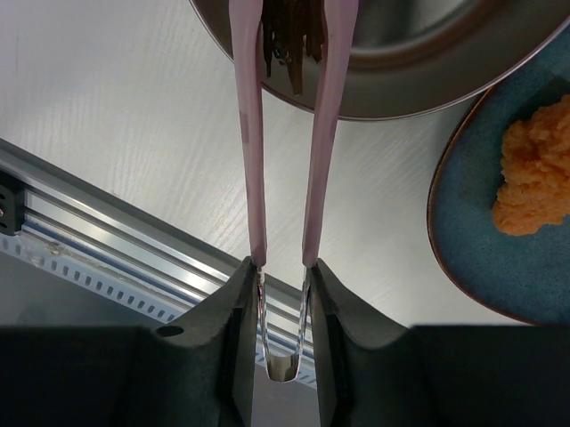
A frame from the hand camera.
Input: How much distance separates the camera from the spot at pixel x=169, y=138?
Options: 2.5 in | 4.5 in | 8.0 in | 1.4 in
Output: 8.0 in
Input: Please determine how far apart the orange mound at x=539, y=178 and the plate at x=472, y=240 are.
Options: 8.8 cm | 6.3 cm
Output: 6.3 cm
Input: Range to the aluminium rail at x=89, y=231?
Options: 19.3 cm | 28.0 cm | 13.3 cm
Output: 28.0 cm
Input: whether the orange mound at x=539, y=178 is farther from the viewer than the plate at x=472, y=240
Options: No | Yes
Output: No
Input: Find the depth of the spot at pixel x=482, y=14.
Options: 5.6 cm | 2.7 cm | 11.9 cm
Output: 11.9 cm
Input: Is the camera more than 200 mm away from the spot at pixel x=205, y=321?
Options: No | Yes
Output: No
